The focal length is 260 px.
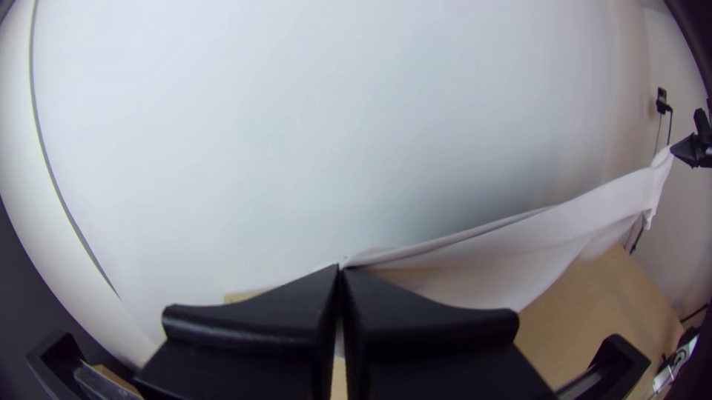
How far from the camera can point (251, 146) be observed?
41.1 cm

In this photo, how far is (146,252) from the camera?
0.47m

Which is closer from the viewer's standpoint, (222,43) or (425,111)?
(222,43)

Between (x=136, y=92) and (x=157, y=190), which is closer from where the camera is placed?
(x=136, y=92)

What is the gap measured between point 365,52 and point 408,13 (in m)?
0.11

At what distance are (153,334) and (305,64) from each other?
37.46 inches

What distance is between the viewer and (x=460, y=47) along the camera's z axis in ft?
1.23

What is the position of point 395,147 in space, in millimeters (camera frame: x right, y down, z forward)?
(102, -103, 459)

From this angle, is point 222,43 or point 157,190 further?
point 157,190

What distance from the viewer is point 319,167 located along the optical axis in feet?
1.48

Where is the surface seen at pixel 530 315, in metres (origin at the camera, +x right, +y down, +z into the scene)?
(0.401, 0.239, 0.389)

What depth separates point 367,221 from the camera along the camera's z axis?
529mm

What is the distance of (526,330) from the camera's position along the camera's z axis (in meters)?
0.37

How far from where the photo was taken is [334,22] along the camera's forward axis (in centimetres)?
33.2

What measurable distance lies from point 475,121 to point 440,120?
9.0 cm

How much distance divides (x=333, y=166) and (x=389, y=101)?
0.15 metres

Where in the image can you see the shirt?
(548, 244)

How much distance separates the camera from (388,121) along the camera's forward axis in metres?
0.43
